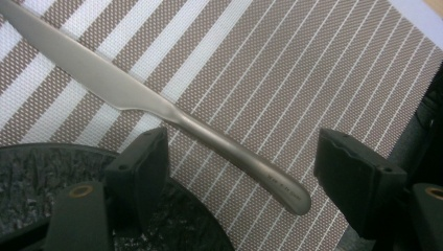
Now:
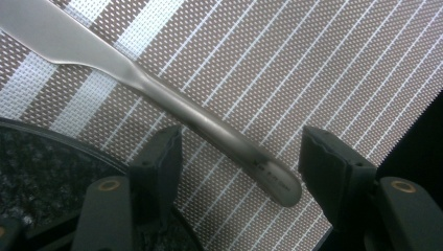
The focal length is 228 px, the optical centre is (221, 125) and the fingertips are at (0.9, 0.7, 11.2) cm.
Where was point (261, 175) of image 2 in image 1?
[275, 187]
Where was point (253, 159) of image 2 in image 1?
[267, 174]
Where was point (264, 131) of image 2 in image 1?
[275, 149]
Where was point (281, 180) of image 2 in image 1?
[292, 190]
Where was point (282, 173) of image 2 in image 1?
[293, 184]
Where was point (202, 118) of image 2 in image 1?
[224, 143]
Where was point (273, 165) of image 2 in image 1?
[284, 179]
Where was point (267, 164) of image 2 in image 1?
[280, 178]
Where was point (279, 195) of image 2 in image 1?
[292, 204]
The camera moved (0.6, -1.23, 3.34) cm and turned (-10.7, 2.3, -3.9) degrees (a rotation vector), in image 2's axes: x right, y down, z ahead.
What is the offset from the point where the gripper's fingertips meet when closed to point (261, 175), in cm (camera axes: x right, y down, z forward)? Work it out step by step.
Match in image 1: (275, 187)
Lens distortion: small
Corrected for the turn = (275, 187) rotated by (10.7, -2.3, 3.9) degrees = (261, 146)
Shift in y = 146 - 175 = -29 px
Pixels from centre = 146 - 125 = 21 px
Depth = (focal length · move down - pixels from centre · move ahead) / shift = (228 · (-1.23) - 21 · 3.34) / (-29) = (-280.44 - 70.14) / (-29) = -350.58 / (-29) = 12.1 cm
Right of the camera = (x - centre x) · depth / focal length = (261 - 221) · 12.1 / 228 = 2.1 cm
Down from the camera = (y - centre y) · depth / focal length = (175 - 125) · 12.1 / 228 = 2.7 cm
From the fingertips = (right, down, depth) - fingertips = (2.1, 2.7, 12.1) - (0.9, 0.7, 11.2) = (1.2, 2.0, 0.9) cm
If I closed now, would that point be between the fingertips? no
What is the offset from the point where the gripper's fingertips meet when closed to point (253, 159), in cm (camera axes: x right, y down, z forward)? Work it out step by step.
Match in image 1: (267, 174)
Lens distortion: small
Corrected for the turn = (267, 174) rotated by (10.7, -2.3, 3.9) degrees = (255, 133)
Shift in y = 133 - 159 = -26 px
Pixels from centre = 133 - 125 = 8 px
Depth = (focal length · move down - pixels from centre · move ahead) / shift = (228 · (-1.23) - 8 · 3.34) / (-26) = (-280.44 - 26.72) / (-26) = -307.16 / (-26) = 11.8 cm
Right of the camera = (x - centre x) · depth / focal length = (253 - 221) · 11.8 / 228 = 1.7 cm
Down from the camera = (y - centre y) · depth / focal length = (159 - 125) · 11.8 / 228 = 1.8 cm
From the fingertips = (right, down, depth) - fingertips = (1.7, 1.8, 11.8) - (0.9, 0.7, 11.2) = (0.8, 1.1, 0.6) cm
If I closed now, would that point be between the fingertips? maybe
